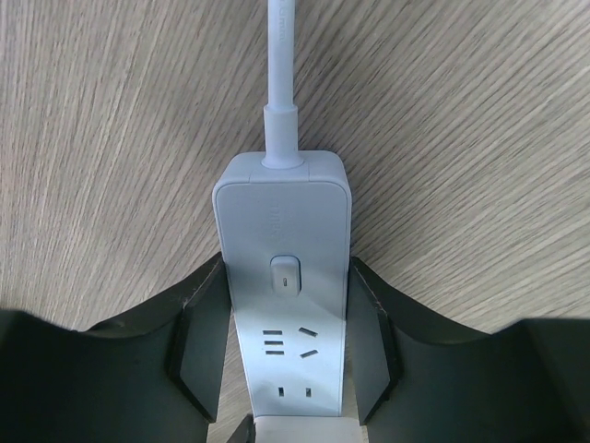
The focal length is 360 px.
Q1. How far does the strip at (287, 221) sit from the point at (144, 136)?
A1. 3.2in

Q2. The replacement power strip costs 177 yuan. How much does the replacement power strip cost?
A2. It costs 177 yuan.

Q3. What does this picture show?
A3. A white power strip with a cord and a switch lies on a grey-brown wood-grain surface between two black gripper fingers.

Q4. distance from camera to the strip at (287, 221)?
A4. 4.6in

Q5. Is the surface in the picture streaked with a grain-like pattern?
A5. Yes, it is.

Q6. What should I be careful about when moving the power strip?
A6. Don't pull it by the cord.

